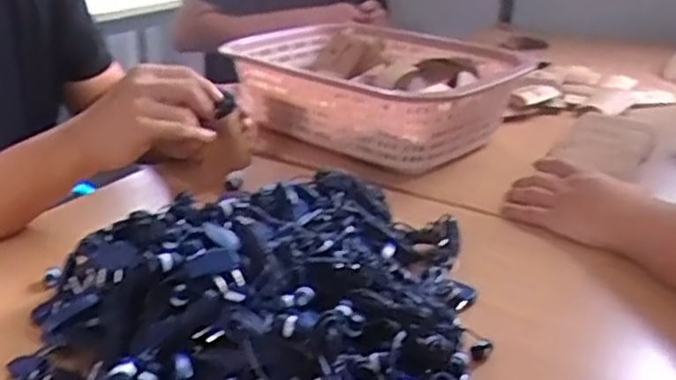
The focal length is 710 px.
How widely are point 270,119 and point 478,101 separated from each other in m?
0.28

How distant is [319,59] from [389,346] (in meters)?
0.69

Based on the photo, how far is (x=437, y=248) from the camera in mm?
618

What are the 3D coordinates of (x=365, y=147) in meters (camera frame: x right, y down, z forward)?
(0.032, -0.049, 0.815)

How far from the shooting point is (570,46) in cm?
107.6

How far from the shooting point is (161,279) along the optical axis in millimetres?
470

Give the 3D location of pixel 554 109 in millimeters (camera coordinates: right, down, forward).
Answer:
(296, -110, 965)

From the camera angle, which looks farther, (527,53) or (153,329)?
(527,53)

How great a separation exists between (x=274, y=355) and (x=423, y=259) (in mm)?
238

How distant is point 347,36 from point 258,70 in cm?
18.4

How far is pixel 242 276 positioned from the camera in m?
0.47

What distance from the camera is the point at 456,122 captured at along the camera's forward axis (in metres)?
0.79

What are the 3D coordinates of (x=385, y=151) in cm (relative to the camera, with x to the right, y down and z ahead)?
(5.4, -4.4, 80.3)

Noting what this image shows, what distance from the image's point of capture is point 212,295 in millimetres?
462

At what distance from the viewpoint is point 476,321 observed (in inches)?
21.47

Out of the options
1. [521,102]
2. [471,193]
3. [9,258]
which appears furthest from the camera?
[521,102]

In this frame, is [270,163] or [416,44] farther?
[416,44]

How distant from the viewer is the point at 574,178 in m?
0.69

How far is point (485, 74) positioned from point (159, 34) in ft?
6.07

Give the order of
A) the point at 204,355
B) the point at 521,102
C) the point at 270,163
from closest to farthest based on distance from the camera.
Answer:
the point at 204,355 < the point at 270,163 < the point at 521,102

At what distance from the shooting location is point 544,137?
3.020 feet

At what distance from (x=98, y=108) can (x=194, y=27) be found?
0.87 m

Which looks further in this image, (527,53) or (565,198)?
(527,53)
